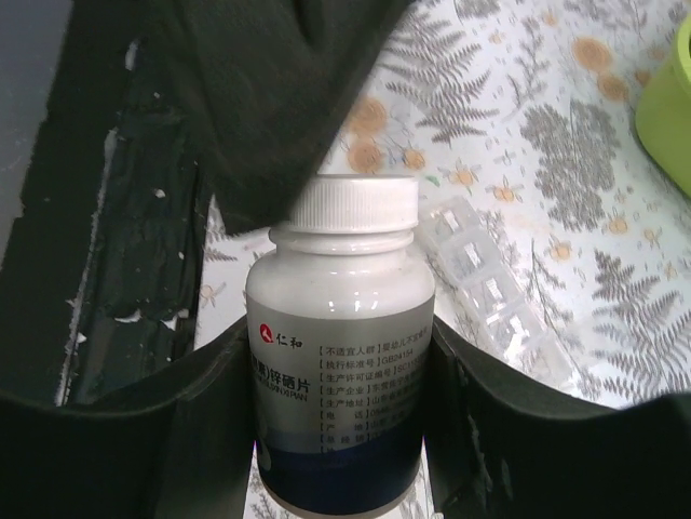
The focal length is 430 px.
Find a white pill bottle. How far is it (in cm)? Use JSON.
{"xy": [341, 300], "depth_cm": 9.3}
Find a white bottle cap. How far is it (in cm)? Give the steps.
Position in the image: (337, 204)
Edges: (348, 175), (348, 233)
Size in the image = 233 - 175 = 58 px
Real size ~ 1.2 cm
Distance from the camera = focal length * real size / size in the image = 430 * 1.2 / 58 = 8.9 cm
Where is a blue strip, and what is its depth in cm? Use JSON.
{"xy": [356, 480], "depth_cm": 10.5}
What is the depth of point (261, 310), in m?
0.101
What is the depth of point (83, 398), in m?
0.261
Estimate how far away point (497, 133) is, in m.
0.356
